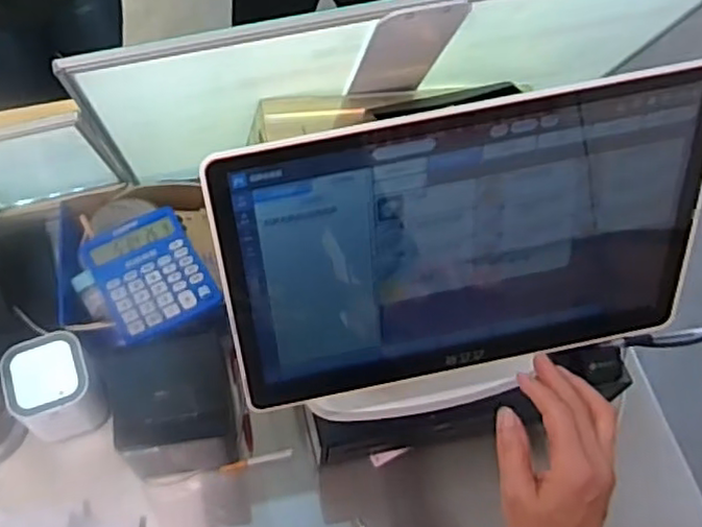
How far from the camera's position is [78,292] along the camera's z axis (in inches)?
31.36

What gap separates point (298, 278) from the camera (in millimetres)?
523

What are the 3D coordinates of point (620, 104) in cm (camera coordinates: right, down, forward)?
(18.3, -11.0, 51.2)

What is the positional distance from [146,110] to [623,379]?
559 millimetres

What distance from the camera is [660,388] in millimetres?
1579

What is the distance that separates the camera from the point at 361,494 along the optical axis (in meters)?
0.96

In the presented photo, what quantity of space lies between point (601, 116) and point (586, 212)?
0.243 ft

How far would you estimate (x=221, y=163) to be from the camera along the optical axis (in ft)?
1.51

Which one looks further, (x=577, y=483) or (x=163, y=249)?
(x=163, y=249)

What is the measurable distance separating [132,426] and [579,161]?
1.575 feet

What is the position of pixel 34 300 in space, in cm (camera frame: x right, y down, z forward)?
(-41.3, 4.7, 84.2)

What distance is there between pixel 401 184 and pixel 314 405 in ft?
0.93

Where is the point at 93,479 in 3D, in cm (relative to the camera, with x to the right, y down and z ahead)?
(-32.7, 27.2, 81.6)

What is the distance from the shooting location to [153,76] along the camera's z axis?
22.59 inches

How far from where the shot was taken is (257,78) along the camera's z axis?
602 mm

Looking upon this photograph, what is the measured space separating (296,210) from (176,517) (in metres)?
0.49

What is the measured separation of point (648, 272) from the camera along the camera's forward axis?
0.61 meters

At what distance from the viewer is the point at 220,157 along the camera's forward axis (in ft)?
1.50

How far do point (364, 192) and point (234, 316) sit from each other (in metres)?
0.14
